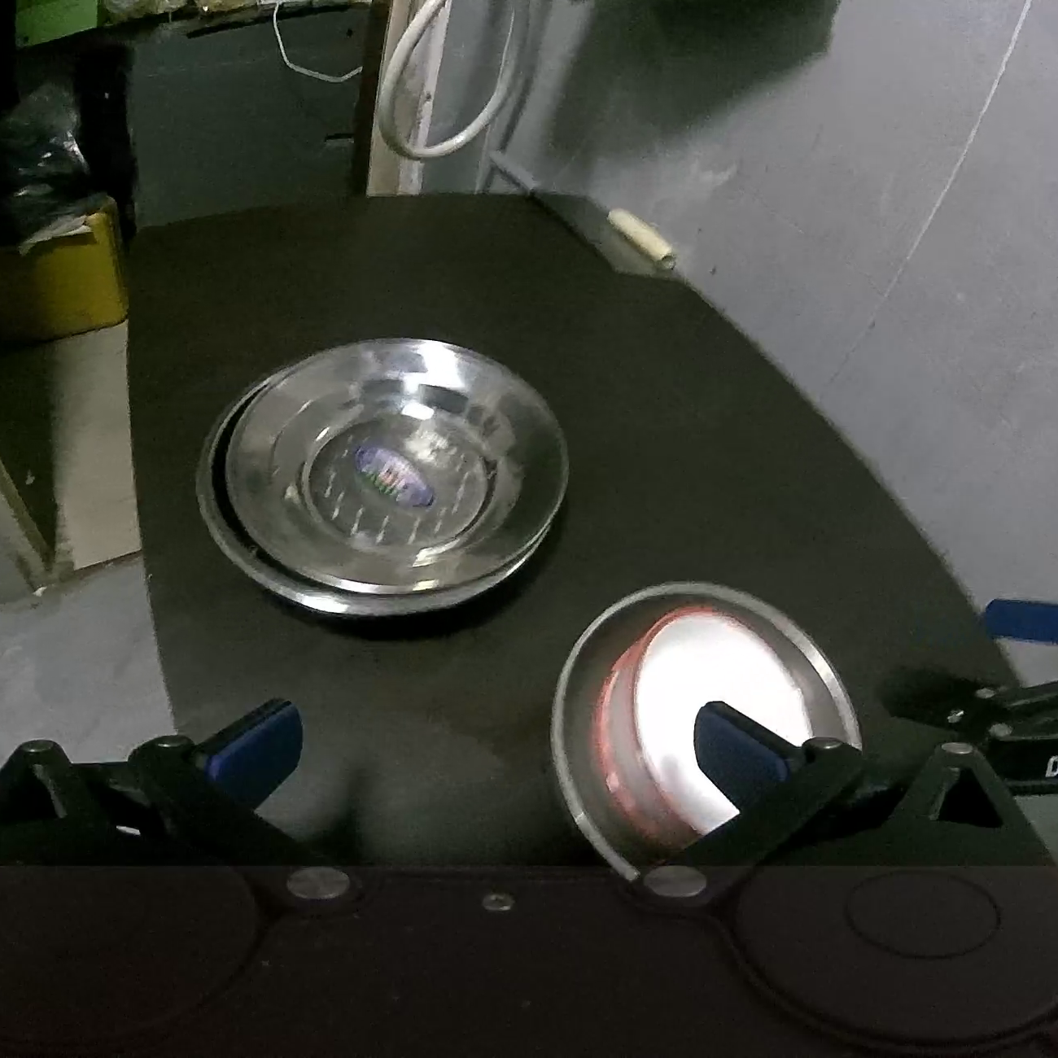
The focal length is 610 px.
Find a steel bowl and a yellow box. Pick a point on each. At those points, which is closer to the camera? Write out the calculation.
Steel bowl: at (398, 465), depth ≈ 29.5 cm
Yellow box: at (63, 288), depth ≈ 121.7 cm
Comparison: 29.5 < 121.7
Closer: steel bowl
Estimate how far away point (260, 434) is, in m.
0.269
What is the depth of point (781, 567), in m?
0.326
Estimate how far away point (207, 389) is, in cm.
32.0
